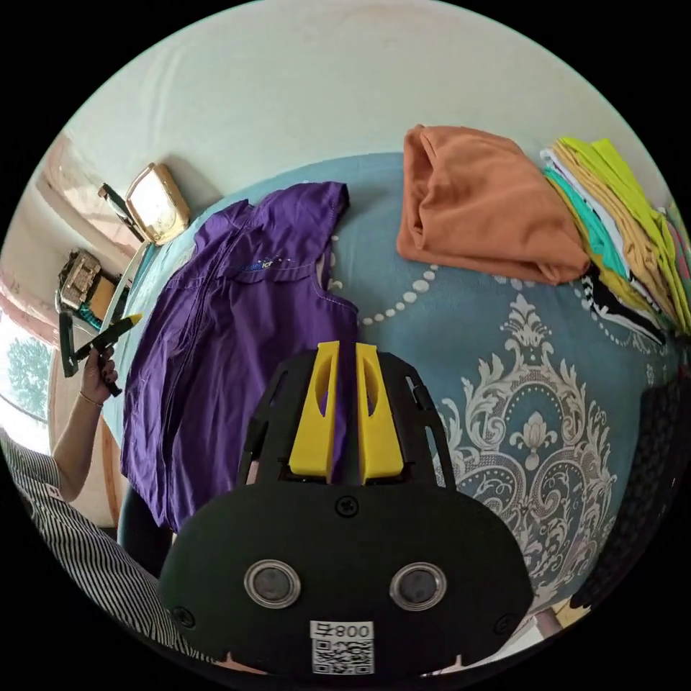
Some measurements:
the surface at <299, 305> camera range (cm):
31.7
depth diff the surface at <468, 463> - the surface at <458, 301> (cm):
-6.5
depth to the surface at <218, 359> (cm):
32.8
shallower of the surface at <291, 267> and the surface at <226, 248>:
surface at <291, 267>
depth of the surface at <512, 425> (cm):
17.9
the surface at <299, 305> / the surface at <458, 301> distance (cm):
24.2
